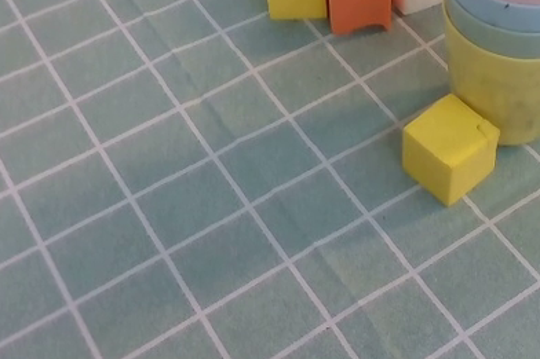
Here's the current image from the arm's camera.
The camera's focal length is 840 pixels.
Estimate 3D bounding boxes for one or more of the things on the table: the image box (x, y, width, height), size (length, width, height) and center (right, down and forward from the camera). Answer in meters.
1. yellow cube: [402, 95, 98, 111], [0.038, 0.038, 0.039], [0.094, -0.011, 0.433] m

